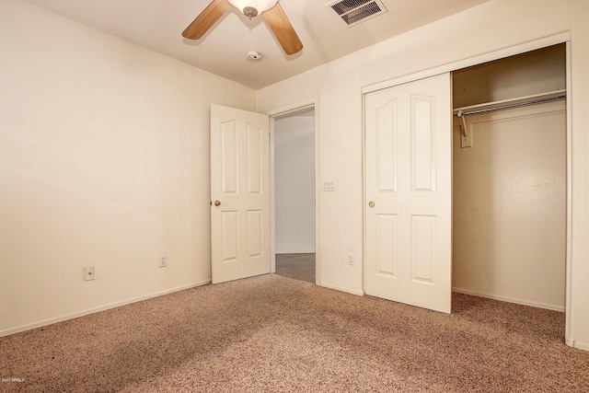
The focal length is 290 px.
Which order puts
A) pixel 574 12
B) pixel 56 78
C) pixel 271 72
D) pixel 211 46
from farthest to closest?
pixel 271 72 → pixel 211 46 → pixel 56 78 → pixel 574 12

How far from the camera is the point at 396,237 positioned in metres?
2.65

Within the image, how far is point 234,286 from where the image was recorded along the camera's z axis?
3.13 metres

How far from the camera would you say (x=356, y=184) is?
2861mm

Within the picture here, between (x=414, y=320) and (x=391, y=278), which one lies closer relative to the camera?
(x=414, y=320)

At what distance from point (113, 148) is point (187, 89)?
100 centimetres

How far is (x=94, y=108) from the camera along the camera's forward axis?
8.05ft

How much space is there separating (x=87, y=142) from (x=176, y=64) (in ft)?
3.90

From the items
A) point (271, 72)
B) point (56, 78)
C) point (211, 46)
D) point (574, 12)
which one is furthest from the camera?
point (271, 72)

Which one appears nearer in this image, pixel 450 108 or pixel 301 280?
pixel 450 108

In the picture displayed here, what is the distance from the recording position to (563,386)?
1.45 m

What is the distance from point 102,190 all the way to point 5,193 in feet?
1.94

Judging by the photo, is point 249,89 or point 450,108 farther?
point 249,89

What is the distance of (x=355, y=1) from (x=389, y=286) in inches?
93.2

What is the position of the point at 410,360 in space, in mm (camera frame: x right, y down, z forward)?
(672, 946, 1683)

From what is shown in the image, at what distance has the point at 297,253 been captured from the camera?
5.16 meters

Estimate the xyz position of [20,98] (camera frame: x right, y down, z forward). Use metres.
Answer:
(-1.98, -0.70, 2.11)

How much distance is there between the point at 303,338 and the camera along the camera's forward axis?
6.42 feet

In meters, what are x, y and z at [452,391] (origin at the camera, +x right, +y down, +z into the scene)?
(0.76, 0.94, 1.41)

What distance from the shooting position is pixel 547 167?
2469 mm

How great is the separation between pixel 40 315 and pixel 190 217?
140 centimetres

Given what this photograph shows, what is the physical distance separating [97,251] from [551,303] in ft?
12.6

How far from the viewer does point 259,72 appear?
10.8 feet
